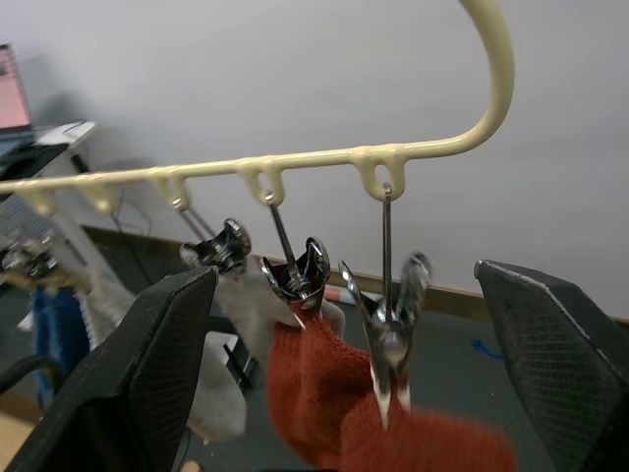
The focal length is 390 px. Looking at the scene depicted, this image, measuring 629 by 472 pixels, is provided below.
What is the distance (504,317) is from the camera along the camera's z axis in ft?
0.299

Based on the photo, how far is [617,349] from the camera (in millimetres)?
63

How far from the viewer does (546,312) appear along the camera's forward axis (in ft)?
0.248

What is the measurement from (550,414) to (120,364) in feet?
0.264

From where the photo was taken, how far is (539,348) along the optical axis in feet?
0.253

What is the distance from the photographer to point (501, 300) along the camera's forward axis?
0.093 metres

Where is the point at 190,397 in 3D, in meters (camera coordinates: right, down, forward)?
(-0.028, 0.037, 0.083)

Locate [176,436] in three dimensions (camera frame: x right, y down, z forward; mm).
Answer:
(-28, 41, 76)

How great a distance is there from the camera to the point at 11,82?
3.157 feet

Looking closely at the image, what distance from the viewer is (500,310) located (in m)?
0.093

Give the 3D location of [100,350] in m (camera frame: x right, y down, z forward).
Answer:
(-0.039, 0.021, 0.067)

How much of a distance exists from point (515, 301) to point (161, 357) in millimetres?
77

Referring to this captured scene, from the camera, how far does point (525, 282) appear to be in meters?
0.084

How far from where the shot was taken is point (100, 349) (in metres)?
0.068

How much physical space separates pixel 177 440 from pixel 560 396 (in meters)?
0.075

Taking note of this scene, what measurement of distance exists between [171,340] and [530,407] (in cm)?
7.6
